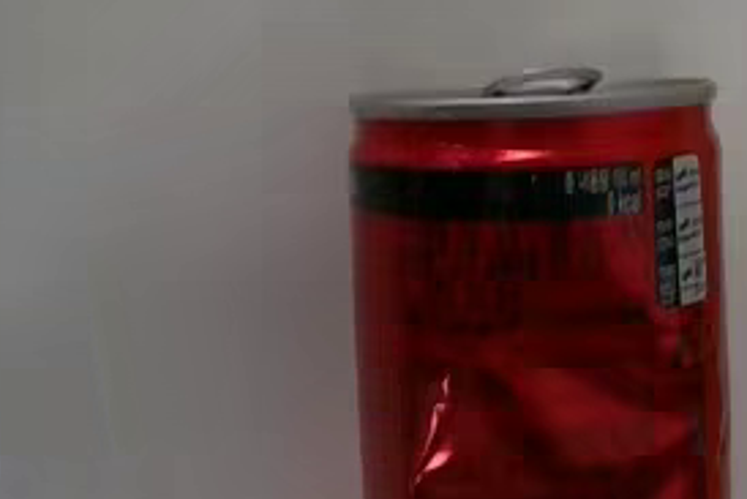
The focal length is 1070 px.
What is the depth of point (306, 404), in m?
0.18
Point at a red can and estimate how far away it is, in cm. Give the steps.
Position in the image: (543, 407)
Edge pixels: (367, 481), (727, 468)
Size in pixels = √((727 - 367)² + (481 - 468)²) = 360 px
Actual size ≈ 4.8 cm
Distance from the camera = focal length × actual size / size in pixels = 1070 × 4.8 / 360 = 14.3 cm
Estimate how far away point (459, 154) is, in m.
0.13
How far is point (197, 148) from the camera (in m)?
0.17
